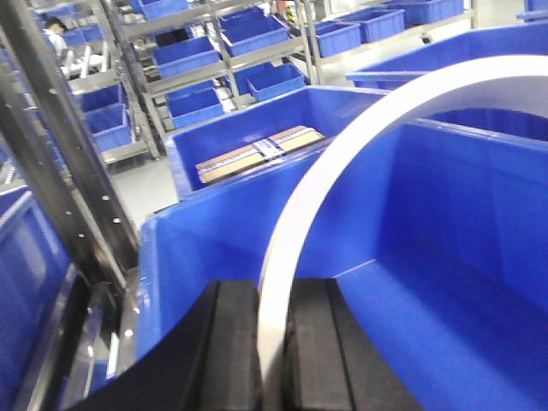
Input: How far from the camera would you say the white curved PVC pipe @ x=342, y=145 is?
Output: 4.1 in
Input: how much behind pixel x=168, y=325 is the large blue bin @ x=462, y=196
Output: 5.0 in
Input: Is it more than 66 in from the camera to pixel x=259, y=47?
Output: Yes
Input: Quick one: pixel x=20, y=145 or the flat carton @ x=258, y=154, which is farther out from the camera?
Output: The flat carton @ x=258, y=154
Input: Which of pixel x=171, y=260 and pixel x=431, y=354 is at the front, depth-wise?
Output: Pixel x=431, y=354
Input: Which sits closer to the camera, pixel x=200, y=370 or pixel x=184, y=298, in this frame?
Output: Pixel x=200, y=370
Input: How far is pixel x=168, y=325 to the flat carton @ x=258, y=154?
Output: 22.3 in
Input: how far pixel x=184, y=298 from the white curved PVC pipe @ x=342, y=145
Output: 14.0 in
